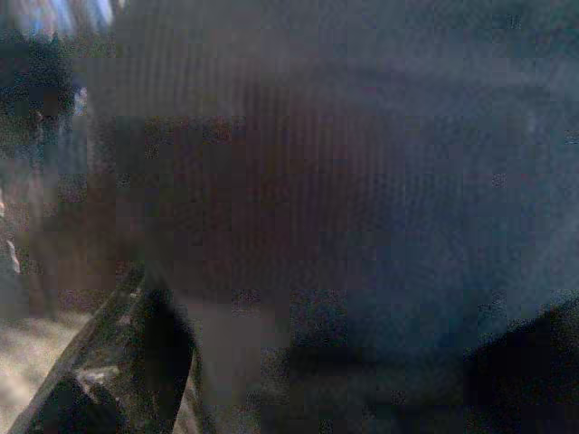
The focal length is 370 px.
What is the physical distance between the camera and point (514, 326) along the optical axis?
0.06m

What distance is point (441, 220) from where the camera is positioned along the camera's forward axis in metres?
0.06

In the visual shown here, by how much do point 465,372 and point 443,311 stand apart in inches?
0.54

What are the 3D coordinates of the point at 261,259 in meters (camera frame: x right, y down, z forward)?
(-0.005, 0.007, 0.060)

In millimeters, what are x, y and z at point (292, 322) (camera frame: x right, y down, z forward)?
(0, 18, 62)

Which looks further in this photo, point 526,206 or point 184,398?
point 184,398

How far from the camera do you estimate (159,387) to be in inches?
2.58

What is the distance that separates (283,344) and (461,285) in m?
0.03

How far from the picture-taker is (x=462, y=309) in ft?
0.20

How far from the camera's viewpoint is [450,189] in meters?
0.06

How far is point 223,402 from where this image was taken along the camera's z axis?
6.8 cm

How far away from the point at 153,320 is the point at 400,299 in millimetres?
43

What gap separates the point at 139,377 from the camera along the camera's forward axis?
0.200ft

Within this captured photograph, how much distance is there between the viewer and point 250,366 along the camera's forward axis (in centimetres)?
6.5

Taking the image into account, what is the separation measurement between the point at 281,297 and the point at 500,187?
0.126ft

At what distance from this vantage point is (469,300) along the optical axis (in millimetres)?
61

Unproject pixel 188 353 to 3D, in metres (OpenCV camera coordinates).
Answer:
(-0.022, 0.029, 0.076)
